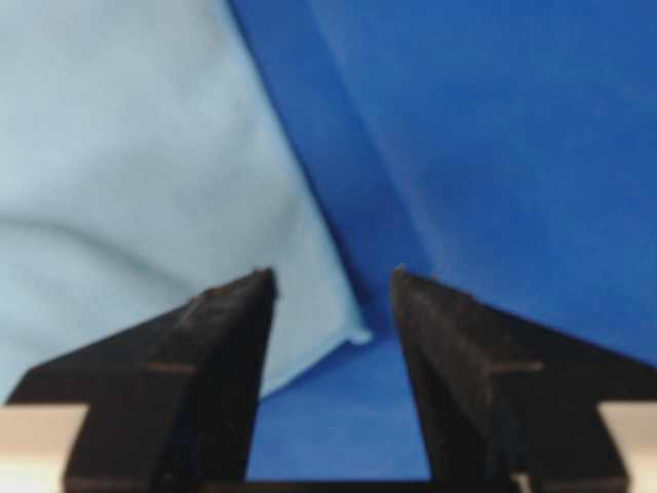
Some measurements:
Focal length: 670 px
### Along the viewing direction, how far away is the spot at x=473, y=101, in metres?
0.263 m.

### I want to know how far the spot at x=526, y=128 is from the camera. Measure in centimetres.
26.0 cm.

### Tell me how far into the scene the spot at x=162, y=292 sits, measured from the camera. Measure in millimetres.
237 mm.

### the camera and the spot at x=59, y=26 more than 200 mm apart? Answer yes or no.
Yes.

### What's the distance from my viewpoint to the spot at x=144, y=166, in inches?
9.8 in.

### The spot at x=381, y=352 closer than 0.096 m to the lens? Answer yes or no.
No.

